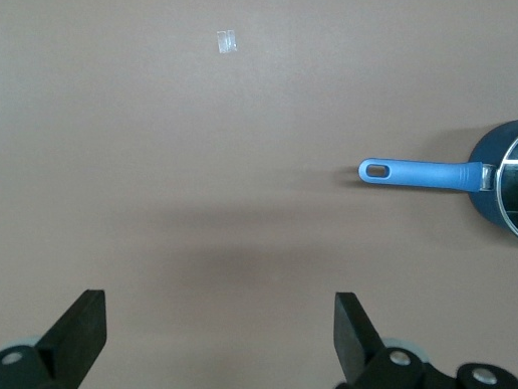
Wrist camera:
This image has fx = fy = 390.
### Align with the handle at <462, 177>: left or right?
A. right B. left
A

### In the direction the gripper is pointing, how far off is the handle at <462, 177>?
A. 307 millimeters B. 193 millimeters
A

